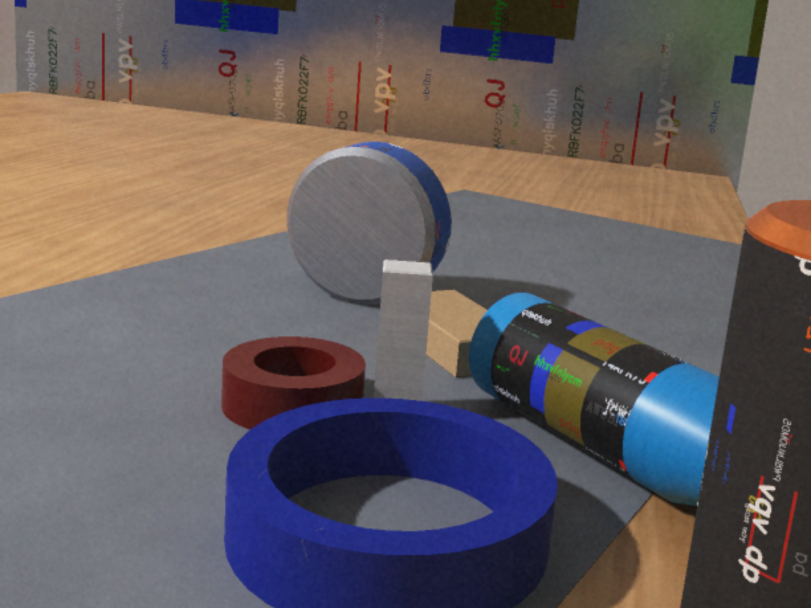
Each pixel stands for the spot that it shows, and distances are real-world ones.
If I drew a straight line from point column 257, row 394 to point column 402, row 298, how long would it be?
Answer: 2.5 inches
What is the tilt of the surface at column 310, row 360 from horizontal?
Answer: 90 degrees
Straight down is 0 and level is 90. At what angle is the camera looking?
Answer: 72 degrees
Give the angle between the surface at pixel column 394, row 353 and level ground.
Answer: 90 degrees
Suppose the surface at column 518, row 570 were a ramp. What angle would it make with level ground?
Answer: 90 degrees
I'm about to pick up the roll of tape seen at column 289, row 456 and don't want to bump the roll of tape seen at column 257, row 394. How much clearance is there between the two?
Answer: 0.9 inches
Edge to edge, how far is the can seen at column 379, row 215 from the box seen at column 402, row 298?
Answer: 4.4 inches
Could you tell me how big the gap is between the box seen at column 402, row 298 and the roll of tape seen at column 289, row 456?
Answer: 1.3 inches
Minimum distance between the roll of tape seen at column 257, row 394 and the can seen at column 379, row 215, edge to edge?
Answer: 4.0 inches
